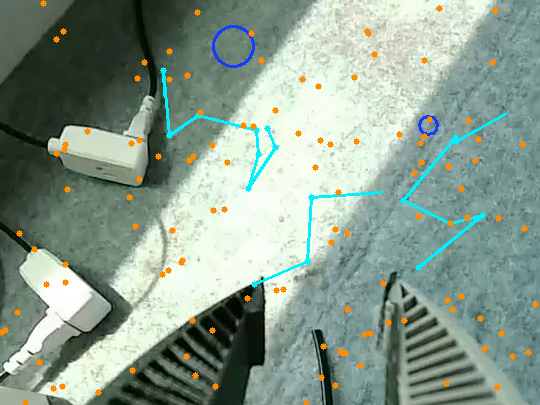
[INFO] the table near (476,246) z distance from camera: 27.3 centimeters.
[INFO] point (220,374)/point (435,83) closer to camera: Point (220,374).
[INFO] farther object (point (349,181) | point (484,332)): Point (349,181).
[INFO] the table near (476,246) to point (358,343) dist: 8.0 centimeters.
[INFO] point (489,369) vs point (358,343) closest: Point (489,369).
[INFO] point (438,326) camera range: 10.8 centimeters.
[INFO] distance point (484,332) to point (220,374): 19.7 centimeters.
